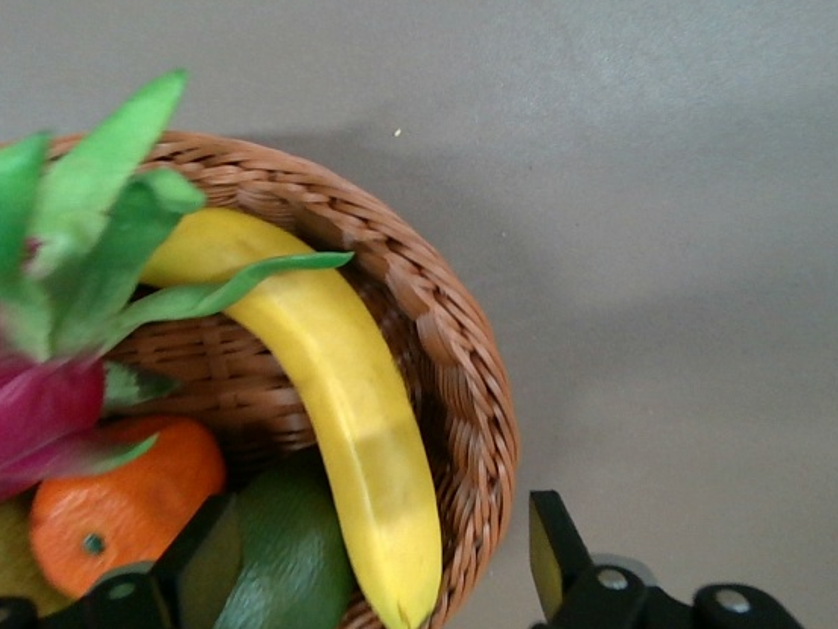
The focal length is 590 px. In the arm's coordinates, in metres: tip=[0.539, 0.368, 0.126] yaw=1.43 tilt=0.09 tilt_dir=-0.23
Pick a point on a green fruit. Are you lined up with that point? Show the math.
Green fruit: at (288, 576)
Where the gripper would land: (394, 420)
Gap right in the picture: about -0.041 m
Gap up in the picture: about -0.057 m
Picture right, in the arm's axes = (cos(yaw), sin(yaw)) = (cos(1.43), sin(1.43)) = (0.140, 0.990)
Picture up, in the arm's axes = (-sin(yaw), cos(yaw)) = (-0.990, 0.140)
Move = gap right * picture right + gap up * picture up = -0.041 * (0.140, 0.990) + (-0.057) * (-0.990, 0.140) = (0.051, -0.049) m
New position = tip + move = (0.539, 0.368) + (0.051, -0.049) = (0.590, 0.319) m
Length of the move = sqrt(0.051^2 + (-0.049)^2) = 0.071 m
Lined up (within 0.02 m)? 0.071 >= 0.02, so no
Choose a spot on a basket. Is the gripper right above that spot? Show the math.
Basket: at (458, 372)
Where the gripper would land: (394, 420)
Gap right in the picture: about 0.025 m
Gap up in the picture: about 0.019 m
Picture right, in the arm's axes = (cos(yaw), sin(yaw)) = (cos(1.43), sin(1.43)) = (0.140, 0.990)
Picture up, in the arm's axes = (-sin(yaw), cos(yaw)) = (-0.990, 0.140)
Move = gap right * picture right + gap up * picture up = 0.025 * (0.140, 0.990) + 0.019 * (-0.990, 0.140) = (-0.015, 0.027) m
New position = tip + move = (0.539, 0.368) + (-0.015, 0.027) = (0.524, 0.395) m
Length of the move = sqrt((-0.015)^2 + 0.027^2) = 0.031 m
Lined up (within 0.02 m)? 0.031 >= 0.02, so no
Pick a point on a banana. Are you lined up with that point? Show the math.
Banana: at (347, 403)
Where the gripper would land: (394, 420)
Gap right in the picture: about -0.017 m
Gap up in the picture: about 0.008 m
Picture right, in the arm's axes = (cos(yaw), sin(yaw)) = (cos(1.43), sin(1.43)) = (0.140, 0.990)
Picture up, in the arm's axes = (-sin(yaw), cos(yaw)) = (-0.990, 0.140)
Move = gap right * picture right + gap up * picture up = -0.017 * (0.140, 0.990) + 0.008 * (-0.990, 0.140) = (-0.010, -0.016) m
New position = tip + move = (0.539, 0.368) + (-0.010, -0.016) = (0.529, 0.352) m
Length of the move = sqrt((-0.010)^2 + (-0.016)^2) = 0.019 m
Lined up (within 0.02 m)? 0.019 < 0.02, so yes
